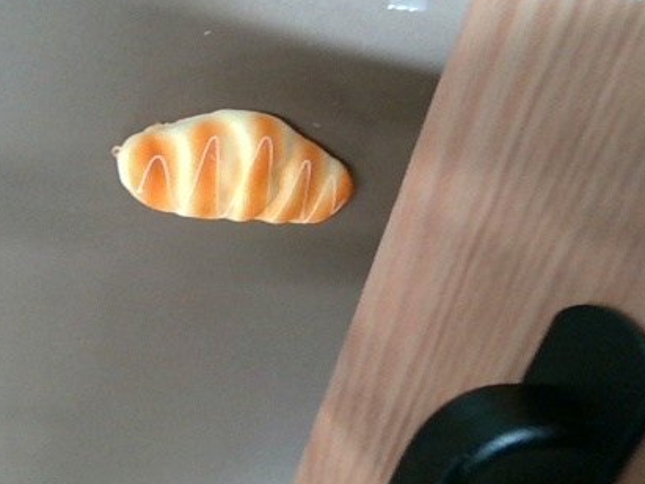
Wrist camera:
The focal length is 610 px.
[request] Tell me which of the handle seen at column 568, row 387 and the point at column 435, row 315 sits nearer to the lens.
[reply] the handle seen at column 568, row 387
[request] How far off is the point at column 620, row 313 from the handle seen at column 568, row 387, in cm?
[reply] roughly 1.9 cm
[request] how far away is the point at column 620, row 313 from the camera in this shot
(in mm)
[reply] roughly 126 mm
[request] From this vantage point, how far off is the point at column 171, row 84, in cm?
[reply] roughly 32.7 cm
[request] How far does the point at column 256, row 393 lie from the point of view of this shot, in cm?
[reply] roughly 43.4 cm
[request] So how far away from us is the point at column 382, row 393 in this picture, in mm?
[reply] roughly 193 mm
